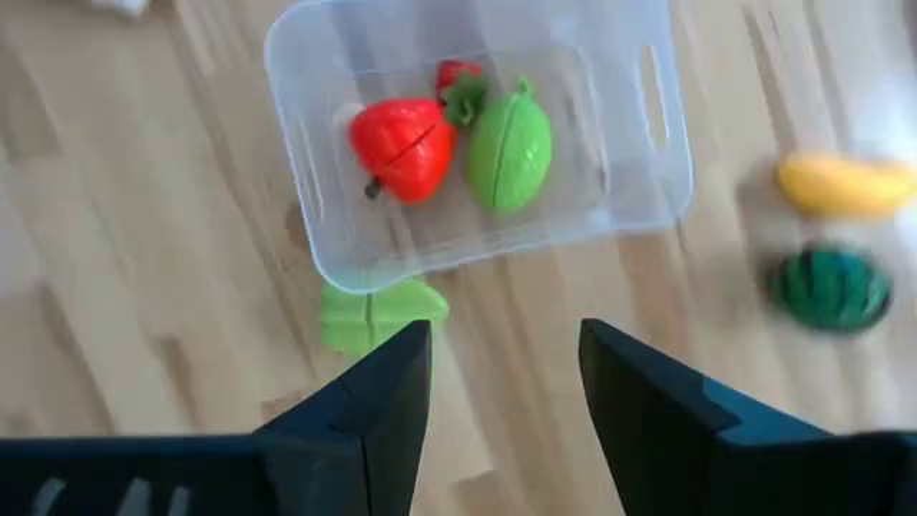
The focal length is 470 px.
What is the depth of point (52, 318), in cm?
28.5
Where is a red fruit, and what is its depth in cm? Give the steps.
Location: (401, 148)
Opposite edges: (385, 101), (432, 196)
Size in pixels = √((432 - 385)² + (196 - 101)²) = 106 px
Physical size ≈ 5.9 cm
Depth = focal length × physical size / size in pixels = 470 × 5.9 / 106 = 26.2 cm
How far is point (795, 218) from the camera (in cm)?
33.3
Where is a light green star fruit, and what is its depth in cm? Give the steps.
Location: (376, 316)
Opposite edges: (322, 321), (447, 313)
Size in pixels = √((447 - 322)² + (321 - 313)²) = 125 px
Physical size ≈ 7.6 cm
Depth = focal length × physical size / size in pixels = 470 × 7.6 / 125 = 28.6 cm
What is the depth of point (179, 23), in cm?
27.9
